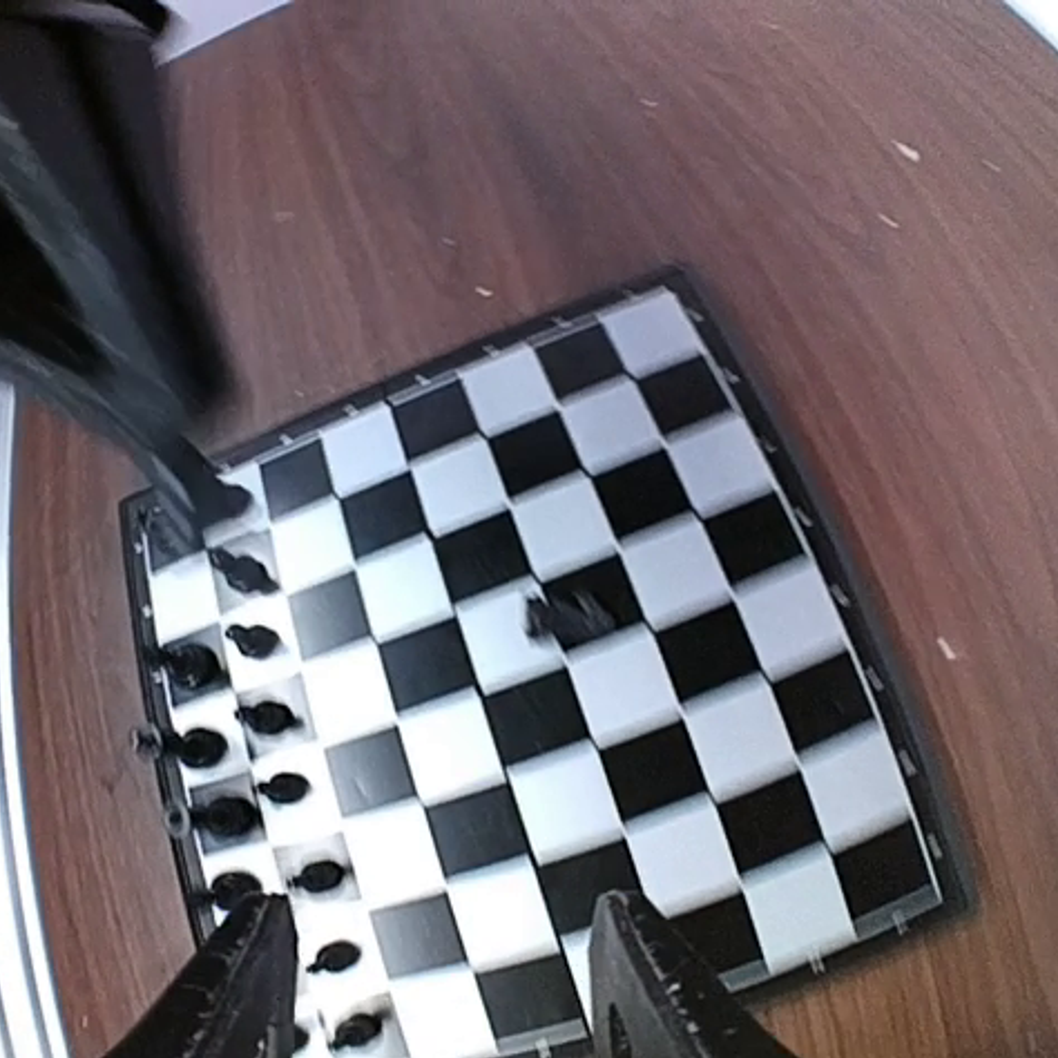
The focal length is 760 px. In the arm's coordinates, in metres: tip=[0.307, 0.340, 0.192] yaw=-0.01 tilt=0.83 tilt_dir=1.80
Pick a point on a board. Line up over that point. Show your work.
Board: at (715, 753)
Going straight down, the gripper lands at: (567, 864)
Offset right in the image ≈ 0.052 m
Offset up in the image ≈ 0.034 m
Image right, in the arm's axes = (cos(yaw), sin(yaw)) = (cos(-0.01), sin(-0.01)) = (1.000, -0.010)
Image up, in the arm's axes = (-sin(yaw), cos(yaw)) = (0.010, 1.000)
Move = offset right × image right + offset up × image up = 0.052 × (1.000, -0.010) + 0.034 × (0.010, 1.000) = (0.052, 0.033) m
Goal = tip + move = (0.307, 0.340) + (0.052, 0.033) = (0.359, 0.373) m
Distance to move = √(0.052² + 0.033²) = 0.062 m
Lined up to begin with (within 0.02 m)? 0.062 ≥ 0.02, so no
